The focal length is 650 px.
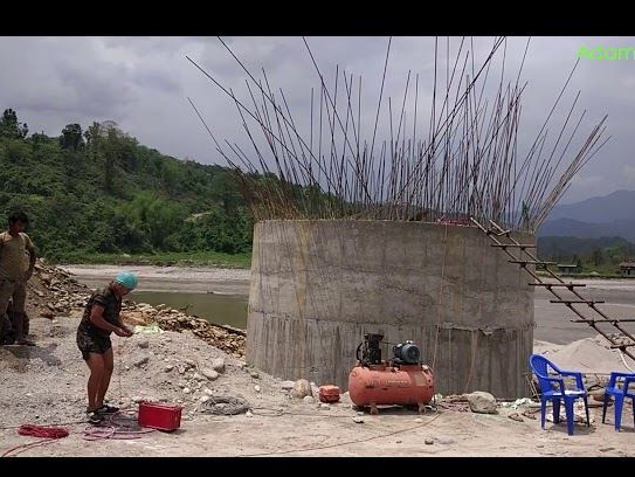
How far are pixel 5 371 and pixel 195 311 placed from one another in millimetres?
14264

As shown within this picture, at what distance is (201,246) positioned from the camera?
4818 cm

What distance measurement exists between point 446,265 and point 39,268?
10280 millimetres

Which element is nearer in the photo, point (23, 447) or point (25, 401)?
point (23, 447)

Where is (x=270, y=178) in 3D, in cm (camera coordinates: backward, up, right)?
(-928, 86, -66)

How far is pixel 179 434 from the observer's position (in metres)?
6.09

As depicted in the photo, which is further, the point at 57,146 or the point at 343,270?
the point at 57,146

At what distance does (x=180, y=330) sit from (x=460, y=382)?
6.25 meters

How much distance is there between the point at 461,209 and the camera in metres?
8.71

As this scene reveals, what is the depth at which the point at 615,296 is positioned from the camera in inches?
1335

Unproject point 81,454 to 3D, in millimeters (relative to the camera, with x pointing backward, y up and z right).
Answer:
(-5274, -1743, -1908)

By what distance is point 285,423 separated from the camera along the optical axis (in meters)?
6.62

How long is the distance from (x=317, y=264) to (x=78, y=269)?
3303 centimetres

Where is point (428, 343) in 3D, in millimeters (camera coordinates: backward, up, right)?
(-7993, -1291, 1370)

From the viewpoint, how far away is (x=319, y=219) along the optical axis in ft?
28.0

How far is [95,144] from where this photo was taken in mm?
63938

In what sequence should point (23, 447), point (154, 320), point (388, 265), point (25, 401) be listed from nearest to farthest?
point (23, 447) → point (25, 401) → point (388, 265) → point (154, 320)

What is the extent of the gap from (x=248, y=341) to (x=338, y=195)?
97.1 inches

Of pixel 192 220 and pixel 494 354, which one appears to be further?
pixel 192 220

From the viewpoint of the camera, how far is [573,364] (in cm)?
1137

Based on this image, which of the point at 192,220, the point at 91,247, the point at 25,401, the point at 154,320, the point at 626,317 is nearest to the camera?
the point at 25,401

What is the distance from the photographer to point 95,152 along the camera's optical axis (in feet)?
206

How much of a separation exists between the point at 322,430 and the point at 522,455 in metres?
1.89
